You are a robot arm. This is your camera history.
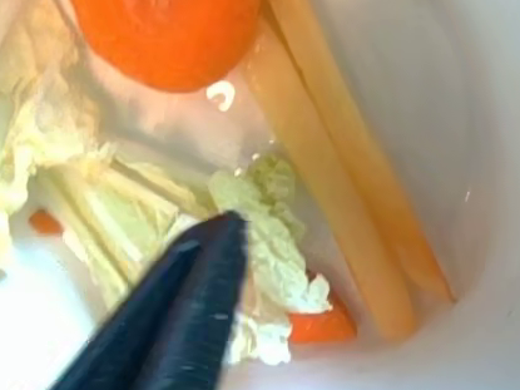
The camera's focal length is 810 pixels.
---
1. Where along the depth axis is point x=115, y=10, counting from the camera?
Approx. 6.0 inches
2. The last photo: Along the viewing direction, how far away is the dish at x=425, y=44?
Approx. 5.9 inches
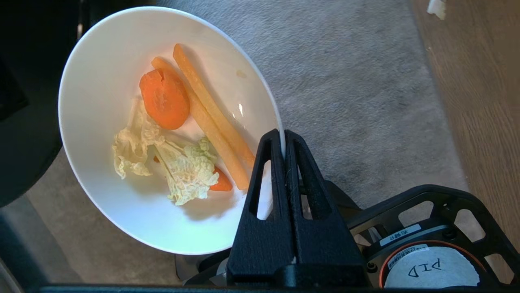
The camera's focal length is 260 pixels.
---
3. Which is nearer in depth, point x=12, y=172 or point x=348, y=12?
Point x=12, y=172
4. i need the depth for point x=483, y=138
Approx. 27.2 inches
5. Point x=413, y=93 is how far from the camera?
Approx. 27.1 inches
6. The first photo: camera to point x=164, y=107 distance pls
Approx. 6.4 inches
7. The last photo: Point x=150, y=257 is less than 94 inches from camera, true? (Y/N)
Y
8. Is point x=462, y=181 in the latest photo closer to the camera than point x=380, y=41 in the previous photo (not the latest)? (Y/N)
N
